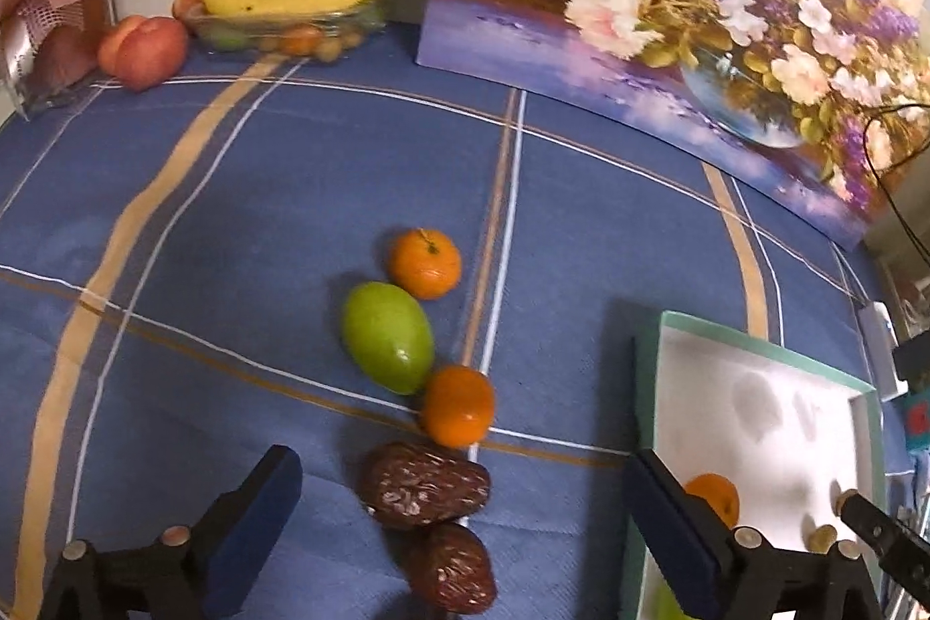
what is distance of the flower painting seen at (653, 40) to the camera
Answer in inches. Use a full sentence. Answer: Seen from the camera, the flower painting seen at (653, 40) lies at a depth of 10.1 inches.
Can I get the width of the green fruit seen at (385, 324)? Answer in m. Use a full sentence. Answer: Edge to edge, the green fruit seen at (385, 324) spans 0.045 meters.
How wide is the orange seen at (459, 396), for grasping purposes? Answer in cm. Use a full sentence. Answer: To fit around the orange seen at (459, 396), the fingers should spread 3.0 centimeters.
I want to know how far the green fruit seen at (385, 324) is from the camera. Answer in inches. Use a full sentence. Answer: Measured from the camera, the green fruit seen at (385, 324) is 6.7 inches away.
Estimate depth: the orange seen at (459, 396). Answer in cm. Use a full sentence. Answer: The orange seen at (459, 396) is at a depth of 16.5 centimeters.
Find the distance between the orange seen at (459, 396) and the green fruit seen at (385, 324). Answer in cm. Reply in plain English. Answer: Straight-line distance, the orange seen at (459, 396) to the green fruit seen at (385, 324): 4.3 centimeters.
